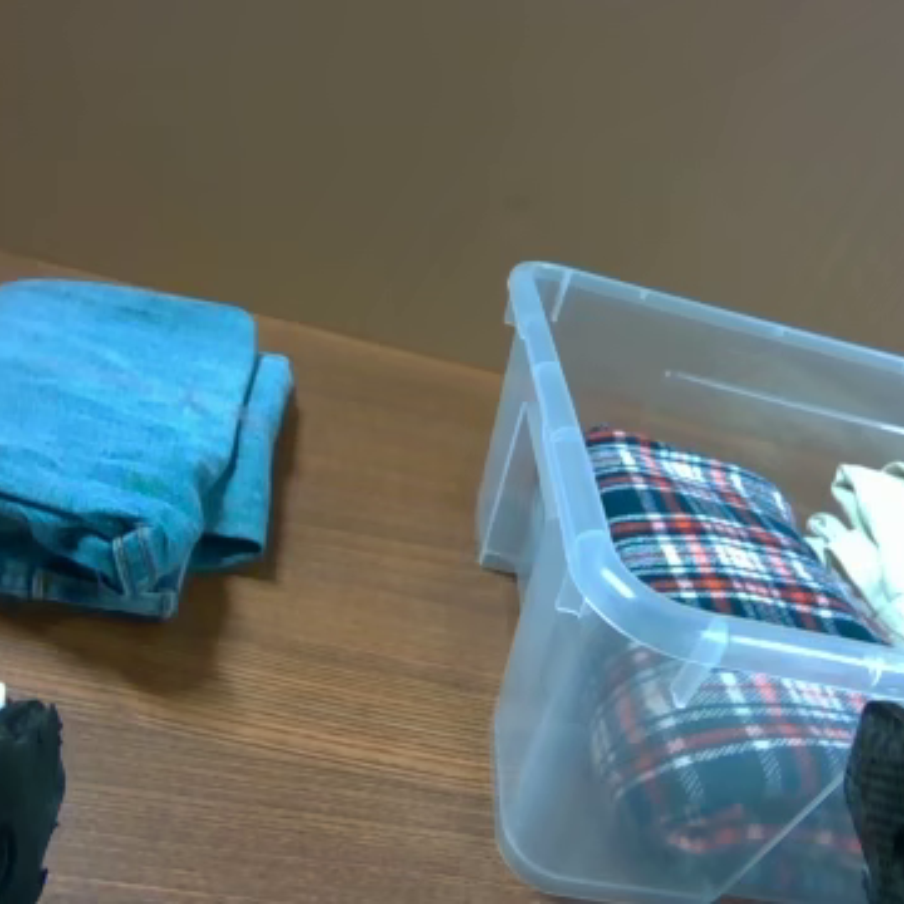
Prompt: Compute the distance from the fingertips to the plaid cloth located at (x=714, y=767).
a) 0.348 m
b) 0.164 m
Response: b

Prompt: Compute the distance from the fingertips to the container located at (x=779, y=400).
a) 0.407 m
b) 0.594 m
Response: a

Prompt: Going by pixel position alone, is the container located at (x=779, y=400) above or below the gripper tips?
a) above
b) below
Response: a

